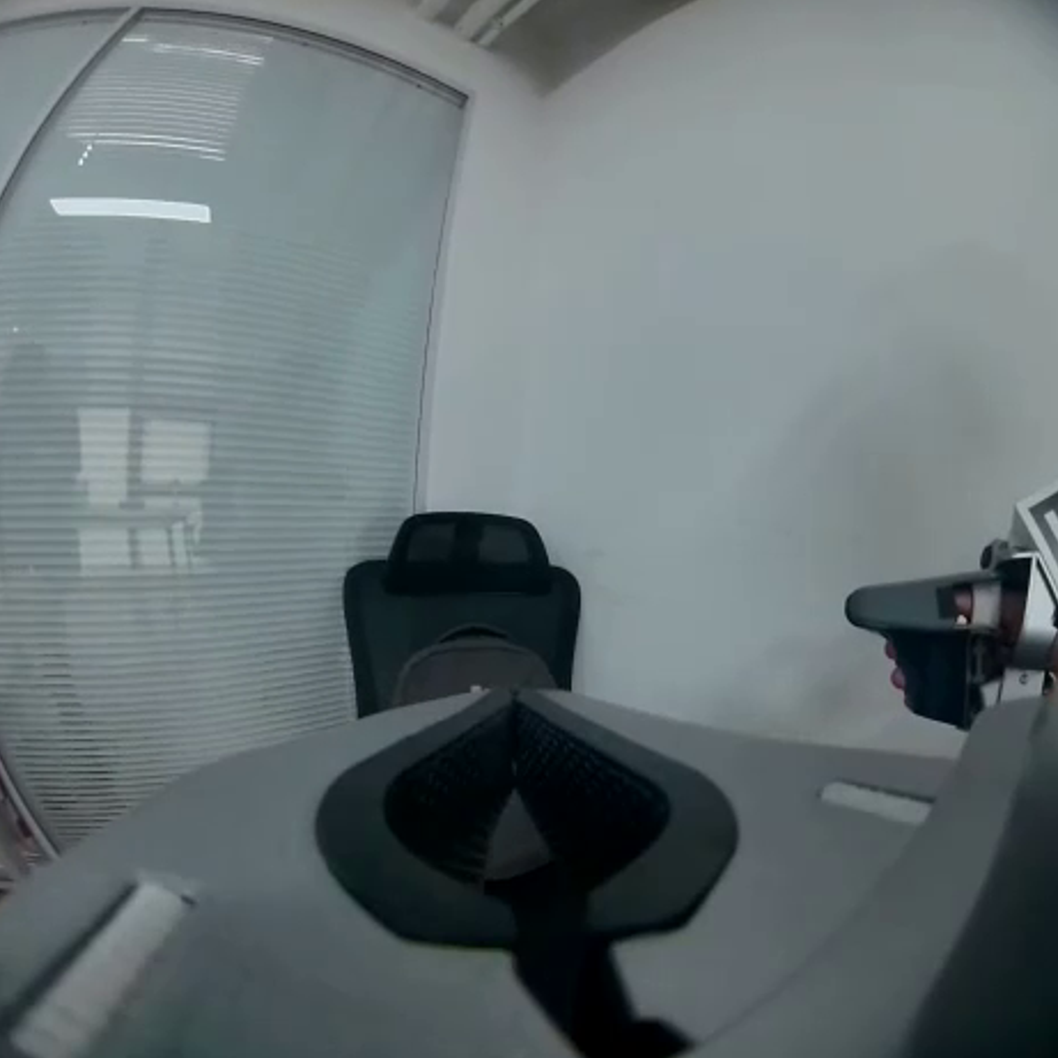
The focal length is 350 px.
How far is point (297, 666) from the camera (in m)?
0.681
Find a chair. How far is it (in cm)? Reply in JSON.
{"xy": [460, 604], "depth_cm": 75.1}
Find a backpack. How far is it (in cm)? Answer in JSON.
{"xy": [473, 662], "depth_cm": 64.1}
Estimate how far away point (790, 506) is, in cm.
48.9
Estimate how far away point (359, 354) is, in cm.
68.9
